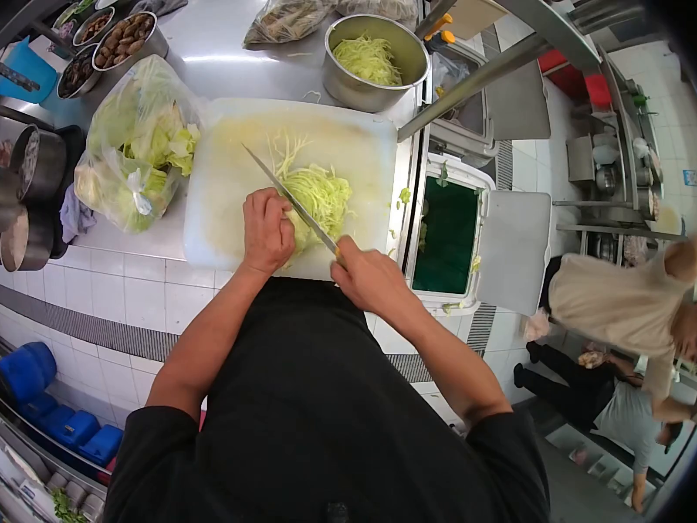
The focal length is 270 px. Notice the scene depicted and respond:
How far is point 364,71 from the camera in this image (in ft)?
1.491

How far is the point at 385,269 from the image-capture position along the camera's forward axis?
0.366 m

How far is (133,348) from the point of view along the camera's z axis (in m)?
1.199

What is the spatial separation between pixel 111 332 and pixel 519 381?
312.6 centimetres

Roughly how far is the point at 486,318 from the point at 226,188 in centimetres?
183.5

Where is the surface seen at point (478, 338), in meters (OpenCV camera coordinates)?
(0.959, 0.547, 1.747)

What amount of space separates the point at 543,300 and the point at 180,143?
1.198 m

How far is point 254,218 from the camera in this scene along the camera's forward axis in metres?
0.386

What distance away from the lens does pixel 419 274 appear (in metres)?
1.020

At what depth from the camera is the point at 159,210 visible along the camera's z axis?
398 millimetres

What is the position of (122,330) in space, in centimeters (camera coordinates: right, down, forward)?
(-139.0, 42.3, 118.3)

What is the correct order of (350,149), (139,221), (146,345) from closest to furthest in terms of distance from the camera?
(139,221)
(350,149)
(146,345)

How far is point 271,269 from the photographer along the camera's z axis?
414mm

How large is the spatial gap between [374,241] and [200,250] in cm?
33.6

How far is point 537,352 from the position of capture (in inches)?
68.38

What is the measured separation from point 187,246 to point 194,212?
0.215ft

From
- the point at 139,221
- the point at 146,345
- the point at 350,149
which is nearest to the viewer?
the point at 139,221

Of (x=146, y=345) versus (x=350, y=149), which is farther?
(x=146, y=345)

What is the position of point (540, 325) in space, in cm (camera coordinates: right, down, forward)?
(145.6, 45.9, 159.9)

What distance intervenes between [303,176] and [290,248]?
0.455ft

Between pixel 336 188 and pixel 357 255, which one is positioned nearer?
pixel 357 255

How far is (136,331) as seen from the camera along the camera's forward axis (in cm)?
121.6

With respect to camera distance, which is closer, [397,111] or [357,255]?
[357,255]
